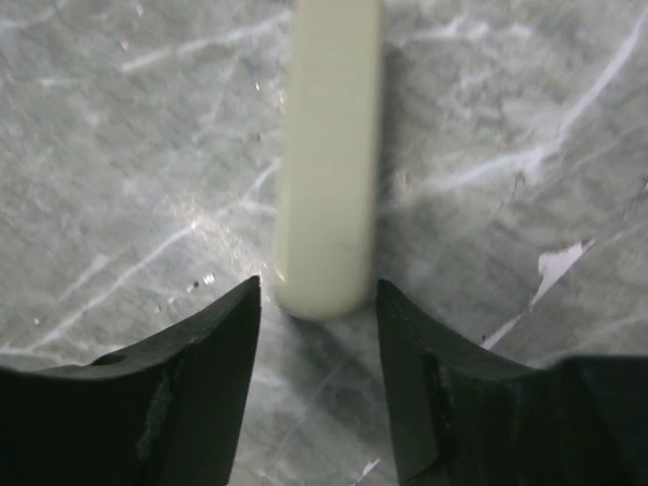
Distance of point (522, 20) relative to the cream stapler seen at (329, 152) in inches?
It's about 3.6 inches.
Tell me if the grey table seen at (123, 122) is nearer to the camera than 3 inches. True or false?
False
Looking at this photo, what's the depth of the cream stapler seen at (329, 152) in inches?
It's about 4.4 inches away.
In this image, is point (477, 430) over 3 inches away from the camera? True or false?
False
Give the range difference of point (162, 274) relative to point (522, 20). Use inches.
Point (162, 274) sits 1.3 inches further back.
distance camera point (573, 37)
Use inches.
It's 5.4 inches away.
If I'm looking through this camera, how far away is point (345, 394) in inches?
It's about 6.3 inches away.
